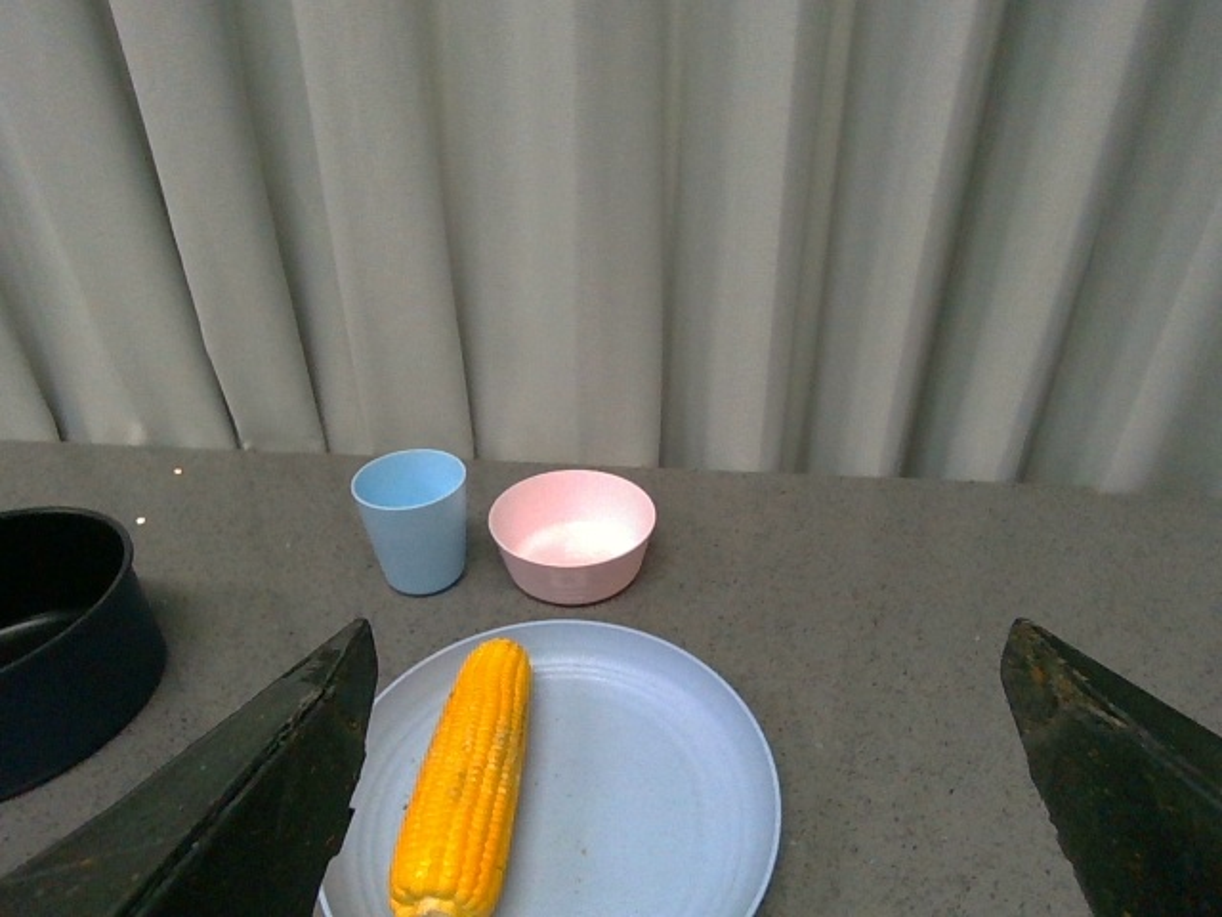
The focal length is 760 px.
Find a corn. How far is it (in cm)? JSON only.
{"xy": [451, 851], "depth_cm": 32.0}
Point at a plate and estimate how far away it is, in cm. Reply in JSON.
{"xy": [652, 788], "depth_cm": 40.0}
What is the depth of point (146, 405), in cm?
71.2
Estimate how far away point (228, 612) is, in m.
0.535
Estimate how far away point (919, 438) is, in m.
0.710
